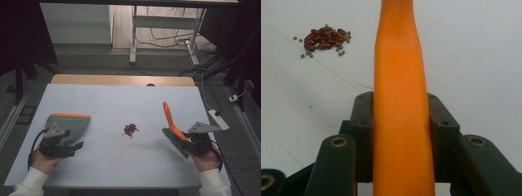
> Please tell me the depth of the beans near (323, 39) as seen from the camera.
Approximately 26.3 cm.
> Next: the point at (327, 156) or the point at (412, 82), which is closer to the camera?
The point at (327, 156).
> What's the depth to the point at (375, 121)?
Approximately 8.6 cm.
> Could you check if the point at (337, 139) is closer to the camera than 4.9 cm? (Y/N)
N.
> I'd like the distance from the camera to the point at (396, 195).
Approximately 7.1 cm.
